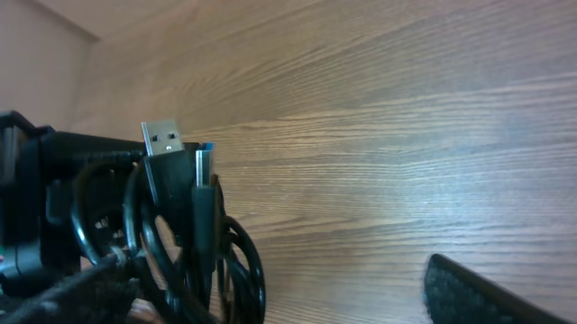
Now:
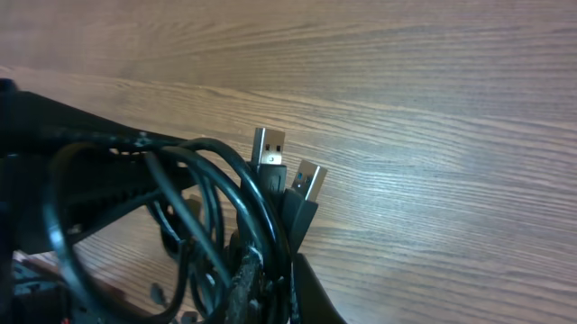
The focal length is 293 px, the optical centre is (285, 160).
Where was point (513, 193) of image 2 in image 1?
[560, 149]
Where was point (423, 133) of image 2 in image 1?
[449, 115]
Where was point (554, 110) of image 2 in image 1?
out of view
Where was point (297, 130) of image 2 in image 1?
[330, 142]
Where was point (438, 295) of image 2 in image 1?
[508, 270]
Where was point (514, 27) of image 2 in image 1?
out of view
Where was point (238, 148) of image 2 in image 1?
[279, 171]
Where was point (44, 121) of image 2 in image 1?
moved
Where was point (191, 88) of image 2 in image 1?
[227, 129]
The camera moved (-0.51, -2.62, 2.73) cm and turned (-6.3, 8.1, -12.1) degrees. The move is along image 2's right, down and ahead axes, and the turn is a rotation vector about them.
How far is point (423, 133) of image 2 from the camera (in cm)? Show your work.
Match in image 1: (449, 115)
Lens distortion: small
Corrected for the turn = (449, 115) rotated by (6.3, -8.1, 12.1) degrees = (409, 115)
Disparity in y = 115 − 133 = -18 px
Pixels from centre = 115 − 160 = -45 px
Depth = (focal length × move down − pixels from centre × move ahead) ÷ disparity = (293 × (-2.62) − (-45) × 2.73) ÷ (-18) = (-767.66 − (-122.85)) ÷ (-18) = -644.81 ÷ (-18) = 35.8 cm
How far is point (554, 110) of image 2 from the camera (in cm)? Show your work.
Match in image 1: out of view, so can't triangulate
Estimated depth ≈ 32.3 cm
